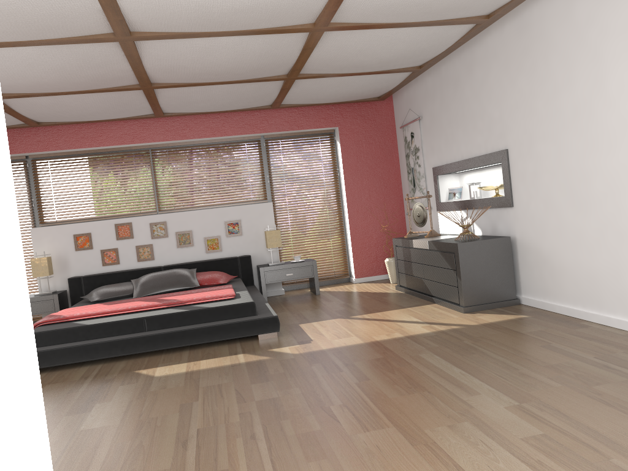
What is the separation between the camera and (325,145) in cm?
739

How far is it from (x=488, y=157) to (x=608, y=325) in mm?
1917

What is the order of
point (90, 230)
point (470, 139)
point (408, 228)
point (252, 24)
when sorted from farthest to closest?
point (408, 228)
point (90, 230)
point (470, 139)
point (252, 24)

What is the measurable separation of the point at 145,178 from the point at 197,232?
99cm

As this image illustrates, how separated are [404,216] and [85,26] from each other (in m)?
4.89

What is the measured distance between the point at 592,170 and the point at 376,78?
2709 millimetres

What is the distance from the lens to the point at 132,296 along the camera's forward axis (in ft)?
19.7

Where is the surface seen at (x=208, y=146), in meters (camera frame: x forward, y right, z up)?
(7.13, -1.38, 1.17)

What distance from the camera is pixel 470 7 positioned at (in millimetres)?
3899

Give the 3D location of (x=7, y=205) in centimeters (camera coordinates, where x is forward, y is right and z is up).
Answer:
(76, -43, 4)

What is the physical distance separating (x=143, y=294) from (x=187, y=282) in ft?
1.57

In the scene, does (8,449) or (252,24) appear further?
(252,24)

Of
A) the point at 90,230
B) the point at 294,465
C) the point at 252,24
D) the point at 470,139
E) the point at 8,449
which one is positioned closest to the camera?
the point at 8,449

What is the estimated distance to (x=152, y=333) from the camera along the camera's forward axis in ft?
14.3

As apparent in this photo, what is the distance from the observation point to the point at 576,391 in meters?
2.65

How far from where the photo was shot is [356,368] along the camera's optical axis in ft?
11.3

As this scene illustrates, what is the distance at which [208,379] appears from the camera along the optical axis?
11.7ft

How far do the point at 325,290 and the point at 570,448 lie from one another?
4.95m

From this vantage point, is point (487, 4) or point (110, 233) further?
point (110, 233)

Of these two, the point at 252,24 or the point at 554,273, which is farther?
the point at 554,273

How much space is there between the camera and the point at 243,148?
723cm

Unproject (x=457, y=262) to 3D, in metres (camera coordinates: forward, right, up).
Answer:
(4.74, 1.25, -0.23)

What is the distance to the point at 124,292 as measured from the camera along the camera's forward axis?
19.5 ft
